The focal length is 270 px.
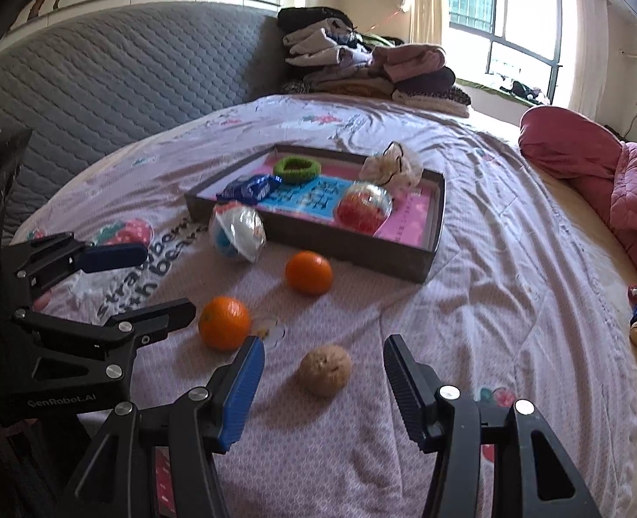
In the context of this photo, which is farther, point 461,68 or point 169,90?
point 461,68

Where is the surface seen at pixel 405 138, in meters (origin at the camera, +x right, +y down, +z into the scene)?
(0.207, -0.294, 0.579)

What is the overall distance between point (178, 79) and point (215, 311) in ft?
3.30

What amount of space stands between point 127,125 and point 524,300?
103.3 cm

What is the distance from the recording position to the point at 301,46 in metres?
1.10

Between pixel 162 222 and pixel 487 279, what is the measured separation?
0.40 m

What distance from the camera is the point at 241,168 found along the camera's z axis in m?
0.40

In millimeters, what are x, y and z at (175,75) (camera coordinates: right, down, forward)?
(-529, -681, 710)

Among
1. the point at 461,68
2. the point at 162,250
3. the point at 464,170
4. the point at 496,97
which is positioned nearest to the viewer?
the point at 162,250

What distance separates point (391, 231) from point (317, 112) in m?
0.62

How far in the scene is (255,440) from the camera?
0.13 m

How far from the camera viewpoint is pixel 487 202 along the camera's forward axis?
1.191 ft

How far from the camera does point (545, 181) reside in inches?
19.45

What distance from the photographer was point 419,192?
37.0 centimetres

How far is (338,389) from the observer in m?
0.15

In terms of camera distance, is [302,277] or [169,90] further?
[169,90]

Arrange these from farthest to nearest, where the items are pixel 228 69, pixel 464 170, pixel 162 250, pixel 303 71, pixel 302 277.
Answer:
1. pixel 303 71
2. pixel 228 69
3. pixel 464 170
4. pixel 162 250
5. pixel 302 277

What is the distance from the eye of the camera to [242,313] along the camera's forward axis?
0.613 ft

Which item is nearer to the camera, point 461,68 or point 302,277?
point 302,277

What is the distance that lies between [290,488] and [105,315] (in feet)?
0.74

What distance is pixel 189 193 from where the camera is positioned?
315 mm

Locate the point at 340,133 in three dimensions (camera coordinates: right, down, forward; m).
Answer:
(0.049, -0.299, 0.586)

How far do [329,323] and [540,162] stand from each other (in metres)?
0.84
